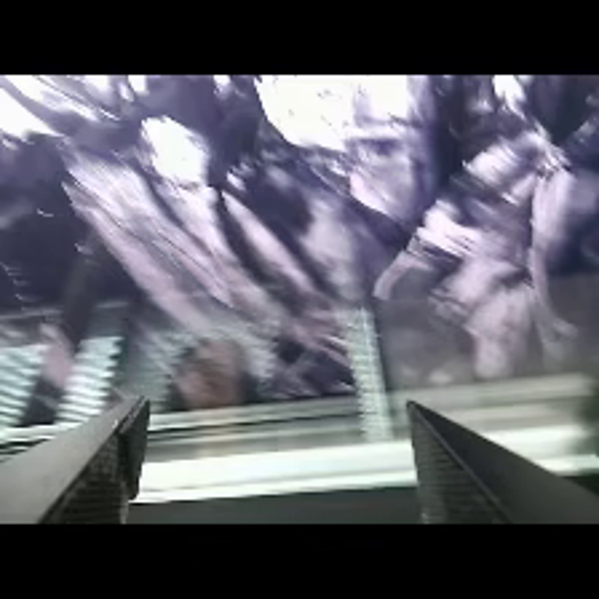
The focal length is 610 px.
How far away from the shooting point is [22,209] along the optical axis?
30.3 cm

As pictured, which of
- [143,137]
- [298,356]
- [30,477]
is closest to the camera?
[30,477]

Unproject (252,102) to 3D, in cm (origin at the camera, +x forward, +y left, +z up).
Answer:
(27.0, 0.4, 10.1)

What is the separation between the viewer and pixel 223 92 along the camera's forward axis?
0.267 metres

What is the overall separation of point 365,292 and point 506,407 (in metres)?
0.139

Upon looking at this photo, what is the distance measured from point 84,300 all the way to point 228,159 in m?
0.118

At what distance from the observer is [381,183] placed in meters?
0.296

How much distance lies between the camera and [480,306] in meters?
0.345

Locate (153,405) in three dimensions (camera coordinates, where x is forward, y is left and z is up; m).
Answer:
(0.397, 0.070, -0.047)

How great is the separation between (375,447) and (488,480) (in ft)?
1.028

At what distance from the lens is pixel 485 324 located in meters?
0.355

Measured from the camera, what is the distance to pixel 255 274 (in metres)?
0.331

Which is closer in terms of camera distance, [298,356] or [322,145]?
[322,145]

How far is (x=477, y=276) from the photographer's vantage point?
33.2cm

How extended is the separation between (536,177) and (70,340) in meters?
0.264

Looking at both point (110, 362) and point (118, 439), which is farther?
point (110, 362)

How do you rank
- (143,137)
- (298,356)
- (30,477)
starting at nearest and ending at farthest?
(30,477) → (143,137) → (298,356)

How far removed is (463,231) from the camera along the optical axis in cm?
31.4

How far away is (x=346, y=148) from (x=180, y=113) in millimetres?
77

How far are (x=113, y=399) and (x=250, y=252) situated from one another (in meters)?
0.142

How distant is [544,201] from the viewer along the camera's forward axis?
0.993 ft

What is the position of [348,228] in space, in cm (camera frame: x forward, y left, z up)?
(31.3, -4.4, 5.3)

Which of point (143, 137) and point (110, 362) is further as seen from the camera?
point (110, 362)
